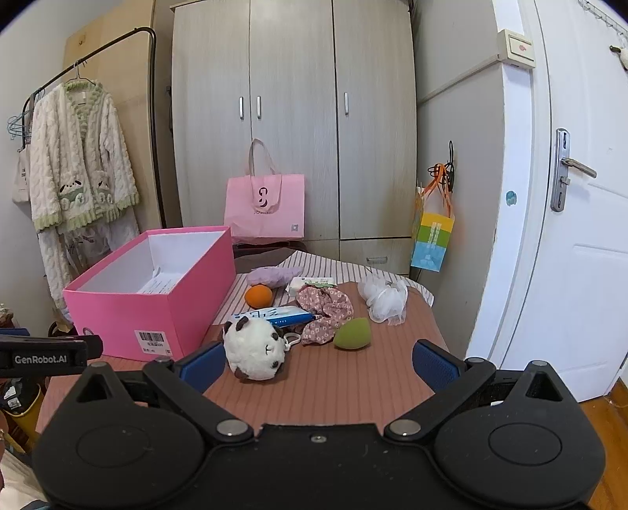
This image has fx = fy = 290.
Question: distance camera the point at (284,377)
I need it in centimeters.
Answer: about 34.5 centimeters

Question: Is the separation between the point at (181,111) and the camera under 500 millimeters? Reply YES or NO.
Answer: NO

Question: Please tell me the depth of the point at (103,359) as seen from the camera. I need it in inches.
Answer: about 13.5 inches

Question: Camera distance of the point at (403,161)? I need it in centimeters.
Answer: about 116.2 centimeters

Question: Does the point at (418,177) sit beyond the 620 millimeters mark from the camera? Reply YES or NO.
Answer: YES

